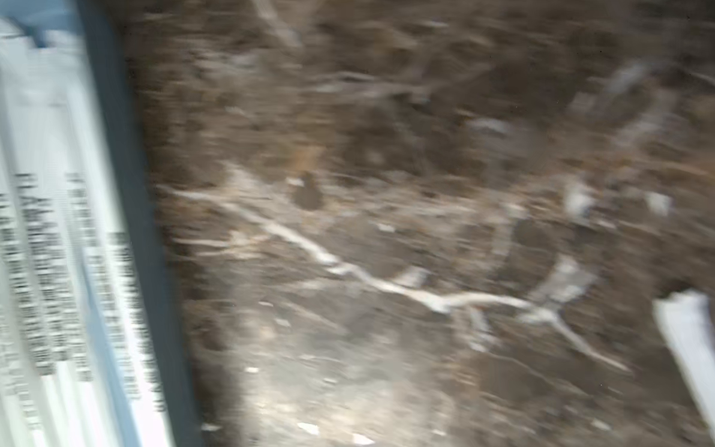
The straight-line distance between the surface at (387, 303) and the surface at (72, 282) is 6.2 inches.
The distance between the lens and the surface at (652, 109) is 7.2 inches.
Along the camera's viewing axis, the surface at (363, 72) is 7.2 inches out.
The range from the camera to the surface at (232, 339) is 7.7 inches.
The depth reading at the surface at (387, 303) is 7.6 inches.
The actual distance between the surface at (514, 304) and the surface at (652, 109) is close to 3.5 inches.
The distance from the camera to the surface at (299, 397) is 7.8 inches.
